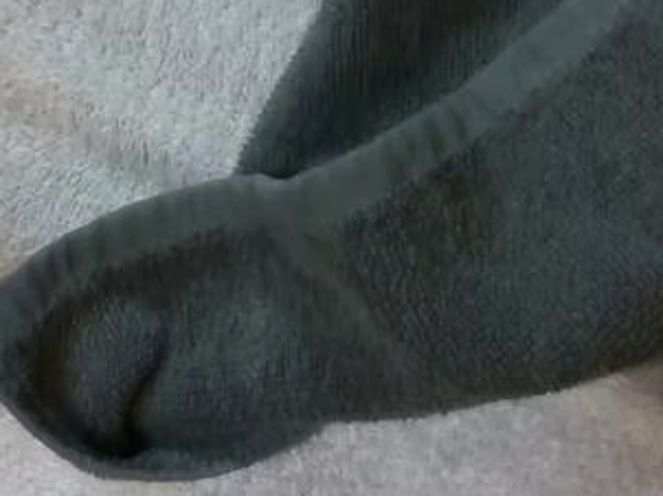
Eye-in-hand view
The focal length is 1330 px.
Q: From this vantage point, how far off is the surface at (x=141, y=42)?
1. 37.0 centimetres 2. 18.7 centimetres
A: 1. 37.0 centimetres
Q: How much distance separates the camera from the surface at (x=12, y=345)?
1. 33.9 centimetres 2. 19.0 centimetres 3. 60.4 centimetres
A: 1. 33.9 centimetres
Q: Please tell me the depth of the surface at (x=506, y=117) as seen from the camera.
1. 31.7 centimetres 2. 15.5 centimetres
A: 1. 31.7 centimetres
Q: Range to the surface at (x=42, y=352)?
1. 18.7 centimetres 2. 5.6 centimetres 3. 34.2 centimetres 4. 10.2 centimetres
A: 3. 34.2 centimetres
